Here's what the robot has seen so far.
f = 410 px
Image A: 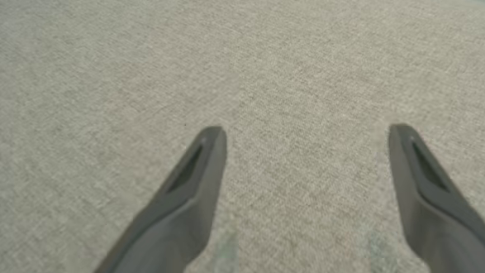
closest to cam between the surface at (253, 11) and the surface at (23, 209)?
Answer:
the surface at (23, 209)
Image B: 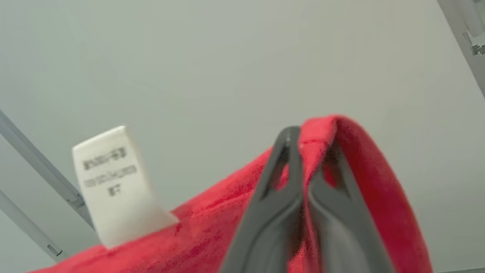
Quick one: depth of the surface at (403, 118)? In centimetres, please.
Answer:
59.7cm
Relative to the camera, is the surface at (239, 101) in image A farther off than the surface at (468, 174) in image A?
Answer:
yes
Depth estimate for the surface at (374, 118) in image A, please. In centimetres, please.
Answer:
16.7cm
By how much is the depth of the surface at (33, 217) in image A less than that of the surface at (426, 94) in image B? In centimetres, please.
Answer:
40.6cm
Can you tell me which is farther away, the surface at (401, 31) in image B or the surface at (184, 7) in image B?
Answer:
the surface at (184, 7) in image B
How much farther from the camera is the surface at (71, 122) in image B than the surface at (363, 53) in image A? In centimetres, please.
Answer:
76.2cm
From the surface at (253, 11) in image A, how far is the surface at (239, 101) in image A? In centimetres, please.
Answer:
8.9cm
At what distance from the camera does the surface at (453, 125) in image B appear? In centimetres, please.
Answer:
56.7cm
